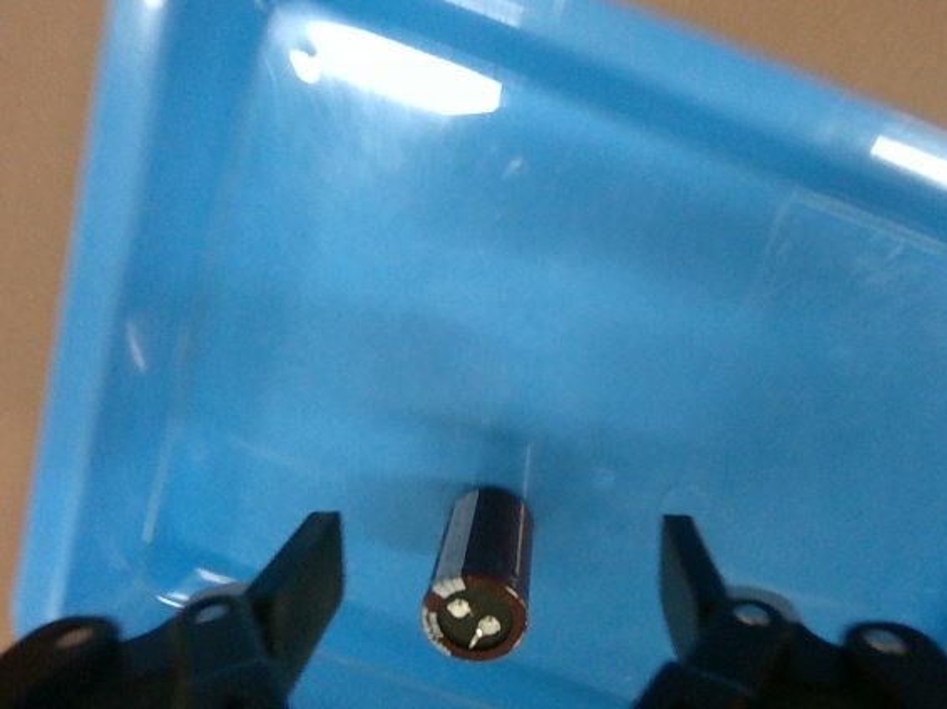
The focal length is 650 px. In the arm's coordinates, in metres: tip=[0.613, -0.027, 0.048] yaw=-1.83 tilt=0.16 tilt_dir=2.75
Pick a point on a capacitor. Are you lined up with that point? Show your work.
Capacitor: pixel (474, 616)
Spot straight below the gripper: (513, 459)
Error right in the picture: about -0.008 m
Error up in the picture: about -0.024 m
Picture right, in the arm's axes = (cos(yaw), sin(yaw)) = (cos(-1.83), sin(-1.83)) = (-0.256, -0.967)
Picture up, in the arm's axes = (-sin(yaw), cos(yaw)) = (0.967, -0.256)
Move = error right * picture right + error up * picture up = -0.008 * (-0.256, -0.967) + (-0.024) * (0.967, -0.256) = (-0.021, 0.014) m
Target = tip + move = (0.613, -0.027) + (-0.021, 0.014) = (0.592, -0.013) m
Length of the move = sqrt((-0.021)^2 + 0.014^2) = 0.025 m
Lined up (within 0.02 m)? 0.025 >= 0.02, so no
